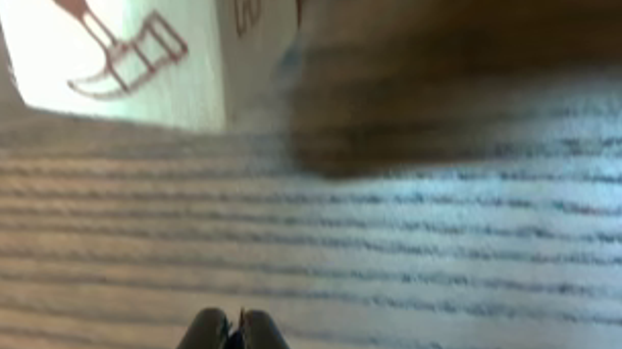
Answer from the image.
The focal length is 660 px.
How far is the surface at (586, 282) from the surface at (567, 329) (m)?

0.011 m

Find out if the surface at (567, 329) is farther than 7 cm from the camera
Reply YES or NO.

YES

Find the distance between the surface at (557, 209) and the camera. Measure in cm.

10.5 cm

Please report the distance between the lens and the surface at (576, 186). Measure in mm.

102 mm

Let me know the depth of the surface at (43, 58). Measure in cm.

7.7 cm

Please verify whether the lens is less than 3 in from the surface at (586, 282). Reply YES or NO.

NO

